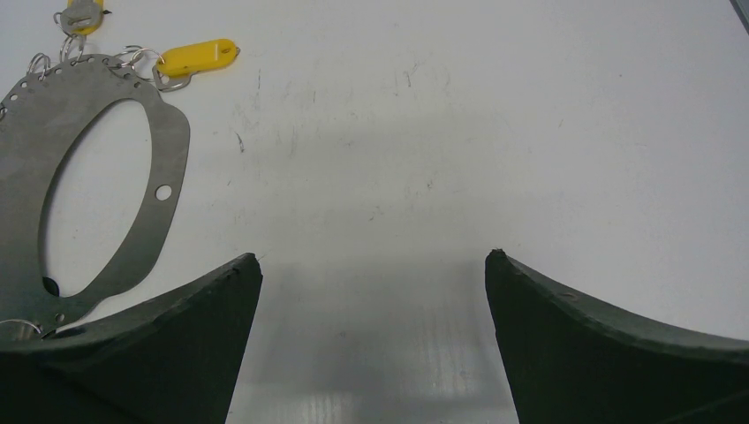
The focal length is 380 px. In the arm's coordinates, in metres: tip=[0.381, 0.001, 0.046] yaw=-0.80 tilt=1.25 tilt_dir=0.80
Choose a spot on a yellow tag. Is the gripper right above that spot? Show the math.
Yellow tag: pixel (204, 56)
Where the gripper would land: (378, 278)
Gap right in the picture ≈ -0.101 m
Gap up in the picture ≈ 0.129 m
Picture right, in the arm's axes = (cos(yaw), sin(yaw)) = (cos(-0.80), sin(-0.80)) = (0.697, -0.717)
Picture up, in the arm's axes = (-sin(yaw), cos(yaw)) = (0.717, 0.697)
Move = gap right * picture right + gap up * picture up = -0.101 * (0.697, -0.717) + 0.129 * (0.717, 0.697) = (0.022, 0.162) m
Goal = tip + move = (0.381, 0.001) + (0.022, 0.162) = (0.403, 0.163) m
Length of the move = sqrt(0.022^2 + 0.162^2) = 0.163 m
Lined up (within 0.02 m)? 0.163 >= 0.02, so no
